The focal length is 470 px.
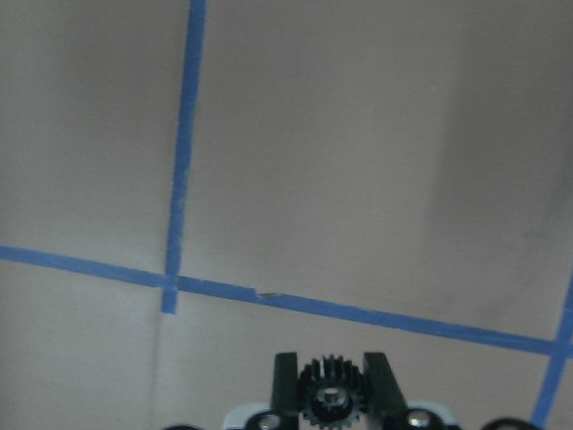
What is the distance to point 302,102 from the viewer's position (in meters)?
0.269

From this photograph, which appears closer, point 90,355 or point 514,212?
point 514,212

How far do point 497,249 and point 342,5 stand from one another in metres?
0.166

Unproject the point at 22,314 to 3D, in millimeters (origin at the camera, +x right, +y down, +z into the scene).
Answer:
(-178, 68, 319)

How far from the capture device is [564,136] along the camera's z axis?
0.258 meters

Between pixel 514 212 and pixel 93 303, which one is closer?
pixel 514 212

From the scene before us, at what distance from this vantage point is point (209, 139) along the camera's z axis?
28.0 centimetres

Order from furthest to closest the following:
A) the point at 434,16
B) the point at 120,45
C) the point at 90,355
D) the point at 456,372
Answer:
the point at 90,355
the point at 456,372
the point at 120,45
the point at 434,16

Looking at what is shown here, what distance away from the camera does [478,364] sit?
29.2cm

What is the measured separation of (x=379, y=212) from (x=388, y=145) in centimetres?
4.0

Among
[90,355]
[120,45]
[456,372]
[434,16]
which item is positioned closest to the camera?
[434,16]

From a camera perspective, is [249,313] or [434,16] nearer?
[434,16]

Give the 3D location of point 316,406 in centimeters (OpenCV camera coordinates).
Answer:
(0.8, 5.3, 12.9)

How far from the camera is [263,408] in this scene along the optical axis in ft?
0.398

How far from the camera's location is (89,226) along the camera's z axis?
0.983ft

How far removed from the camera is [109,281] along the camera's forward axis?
1.006ft

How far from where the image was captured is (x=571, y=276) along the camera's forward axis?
27.4 cm

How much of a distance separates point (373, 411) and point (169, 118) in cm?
21.5

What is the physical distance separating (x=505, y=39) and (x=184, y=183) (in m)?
0.199

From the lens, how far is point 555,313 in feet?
0.918

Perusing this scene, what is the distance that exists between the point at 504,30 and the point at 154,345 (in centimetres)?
28.5

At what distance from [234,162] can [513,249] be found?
0.173 meters

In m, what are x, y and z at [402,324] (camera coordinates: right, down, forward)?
(0.073, 0.068, 0.291)
